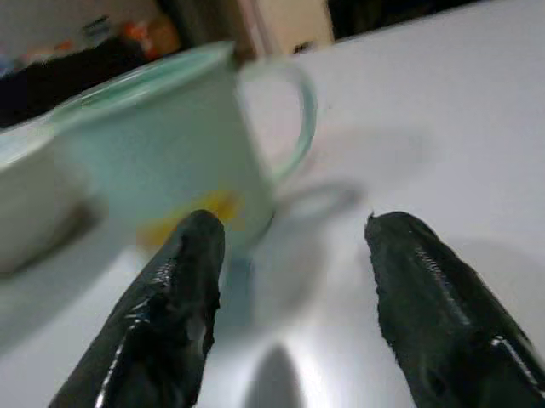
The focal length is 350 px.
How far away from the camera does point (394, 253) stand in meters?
0.08

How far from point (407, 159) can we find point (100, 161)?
142 millimetres

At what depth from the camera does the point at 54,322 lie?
6.37 inches

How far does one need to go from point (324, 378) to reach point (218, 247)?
0.05m

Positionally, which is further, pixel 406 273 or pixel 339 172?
pixel 339 172

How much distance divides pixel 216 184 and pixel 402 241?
81 millimetres

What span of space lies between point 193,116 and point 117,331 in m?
0.09

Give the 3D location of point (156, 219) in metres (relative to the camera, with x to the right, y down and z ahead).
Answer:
(-0.046, 0.007, 0.138)

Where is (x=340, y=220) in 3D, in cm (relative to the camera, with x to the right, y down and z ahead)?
(3.1, 0.9, 15.8)

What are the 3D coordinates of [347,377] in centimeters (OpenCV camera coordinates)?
(2.2, 5.1, 10.0)

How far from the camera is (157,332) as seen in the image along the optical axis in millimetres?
63

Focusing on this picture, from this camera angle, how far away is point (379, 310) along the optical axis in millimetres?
86

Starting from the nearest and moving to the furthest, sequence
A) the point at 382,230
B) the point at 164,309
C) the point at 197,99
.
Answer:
1. the point at 164,309
2. the point at 382,230
3. the point at 197,99

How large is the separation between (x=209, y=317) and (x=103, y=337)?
0.03 metres

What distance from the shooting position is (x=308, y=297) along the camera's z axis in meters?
0.13

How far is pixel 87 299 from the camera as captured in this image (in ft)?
0.55

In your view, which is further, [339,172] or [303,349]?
[339,172]

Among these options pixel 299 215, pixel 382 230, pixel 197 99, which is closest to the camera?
pixel 382 230

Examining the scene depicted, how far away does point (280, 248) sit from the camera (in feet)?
0.52

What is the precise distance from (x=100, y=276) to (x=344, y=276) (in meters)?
0.13

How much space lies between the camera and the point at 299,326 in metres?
0.12

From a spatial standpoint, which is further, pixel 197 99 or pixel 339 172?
pixel 339 172

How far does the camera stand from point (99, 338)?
6.1 cm
